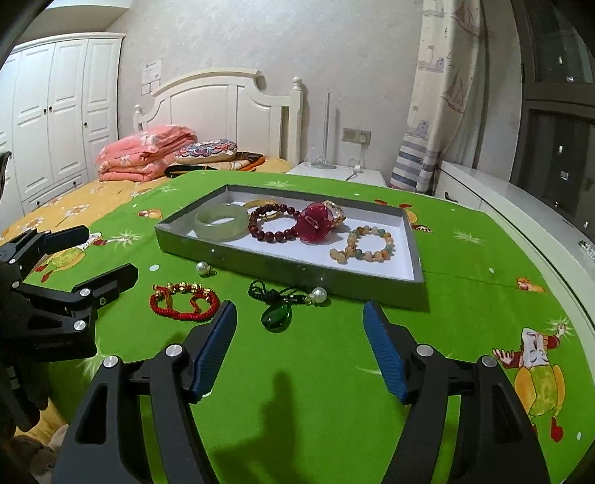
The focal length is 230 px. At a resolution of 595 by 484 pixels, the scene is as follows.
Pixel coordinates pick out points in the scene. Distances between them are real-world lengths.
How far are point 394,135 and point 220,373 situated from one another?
147.0cm

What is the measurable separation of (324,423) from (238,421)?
0.170ft

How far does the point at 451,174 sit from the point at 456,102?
12.08 inches

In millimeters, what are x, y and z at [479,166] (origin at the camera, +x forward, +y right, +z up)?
(756, 798, 338)

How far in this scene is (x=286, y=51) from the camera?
1121 millimetres

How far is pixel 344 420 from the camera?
4.31 inches

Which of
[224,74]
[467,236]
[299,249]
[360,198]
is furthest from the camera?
[224,74]

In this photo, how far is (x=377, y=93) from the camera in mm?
1131

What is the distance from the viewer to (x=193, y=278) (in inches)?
8.58

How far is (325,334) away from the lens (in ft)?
0.56

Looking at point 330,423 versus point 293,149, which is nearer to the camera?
point 330,423

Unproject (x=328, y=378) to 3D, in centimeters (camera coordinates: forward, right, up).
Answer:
(13.6, 2.1, -9.1)

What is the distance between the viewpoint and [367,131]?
4.163 feet

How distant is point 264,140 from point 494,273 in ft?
4.81

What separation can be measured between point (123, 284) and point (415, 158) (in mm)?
1157

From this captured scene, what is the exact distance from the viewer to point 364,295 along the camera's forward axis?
0.634ft

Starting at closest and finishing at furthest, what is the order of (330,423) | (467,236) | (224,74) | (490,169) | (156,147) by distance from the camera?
(330,423) → (467,236) → (490,169) → (156,147) → (224,74)

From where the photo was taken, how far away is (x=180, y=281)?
8.38 inches

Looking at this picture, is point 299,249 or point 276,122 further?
point 276,122

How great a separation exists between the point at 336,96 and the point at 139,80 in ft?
5.98

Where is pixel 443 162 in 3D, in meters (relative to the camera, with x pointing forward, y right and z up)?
(0.757, 0.578, 0.318)

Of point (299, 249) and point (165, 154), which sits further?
point (165, 154)

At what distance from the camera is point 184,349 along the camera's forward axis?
72mm
